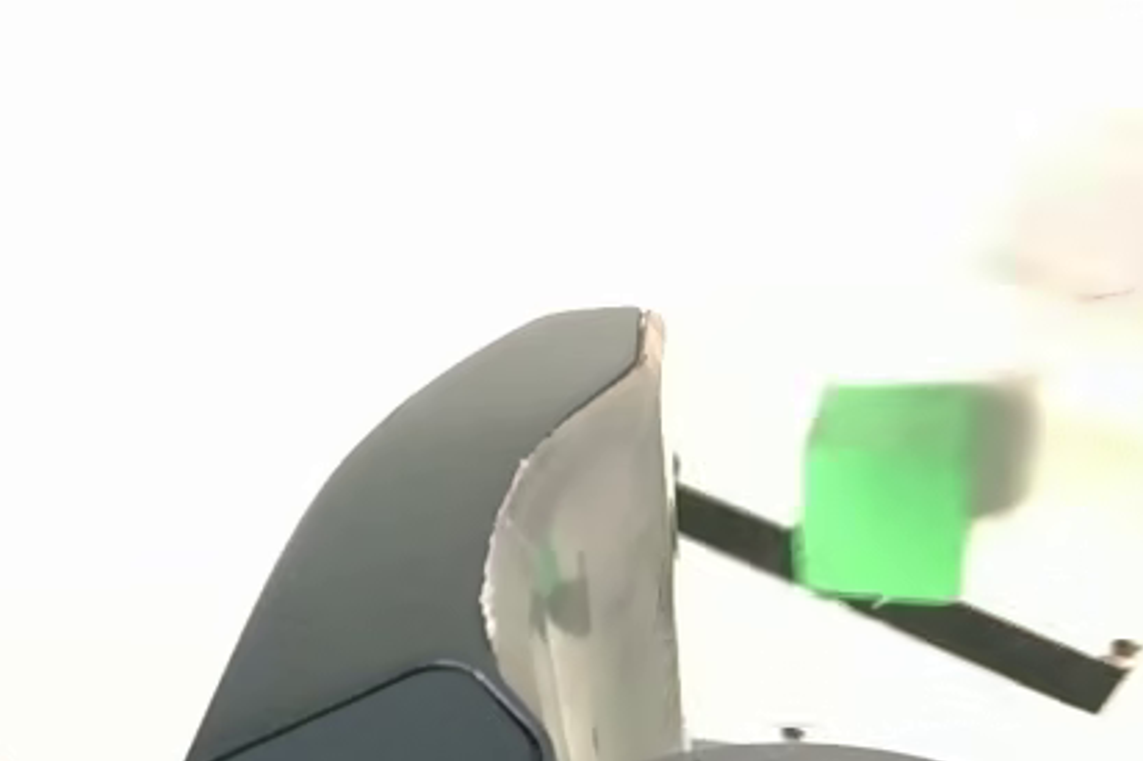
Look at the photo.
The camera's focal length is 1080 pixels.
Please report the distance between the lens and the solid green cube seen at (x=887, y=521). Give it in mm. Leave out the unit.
255
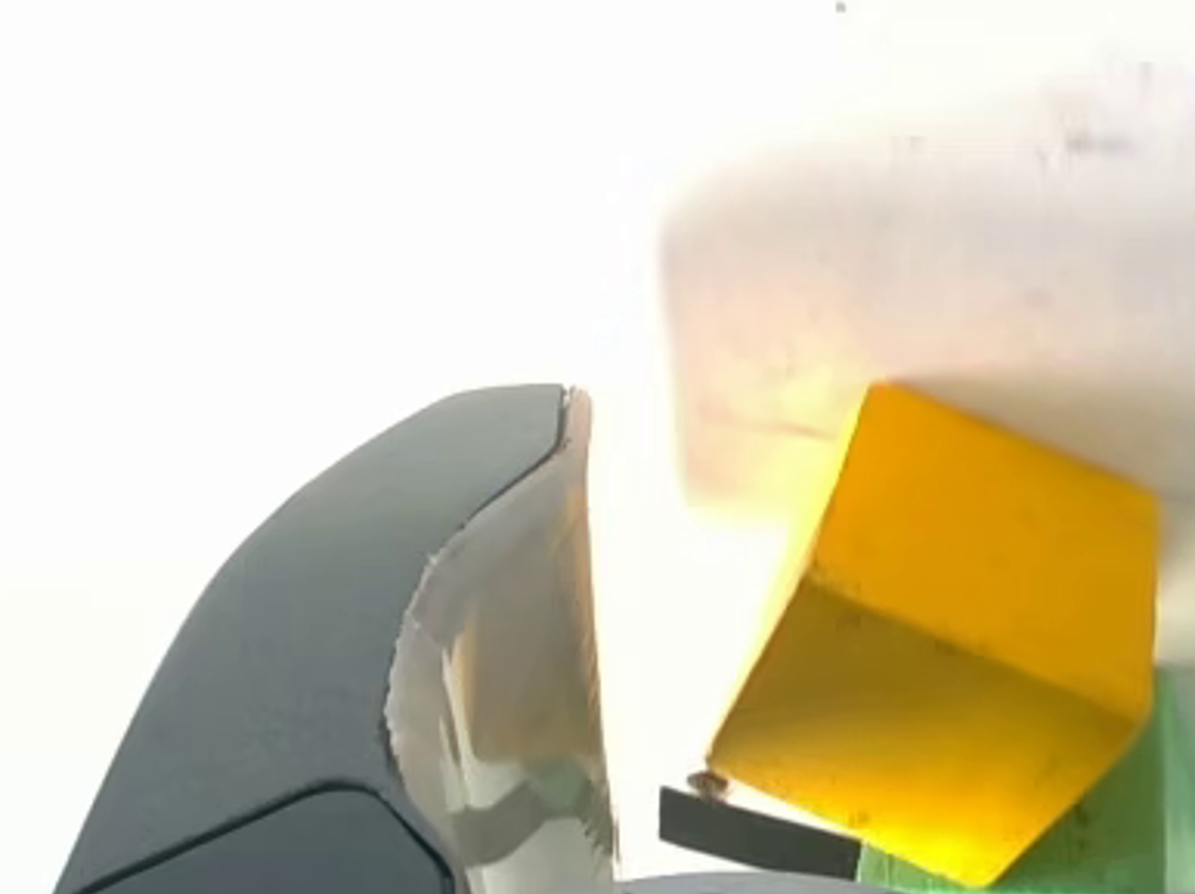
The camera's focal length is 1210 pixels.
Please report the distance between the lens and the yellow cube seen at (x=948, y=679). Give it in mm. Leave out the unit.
133
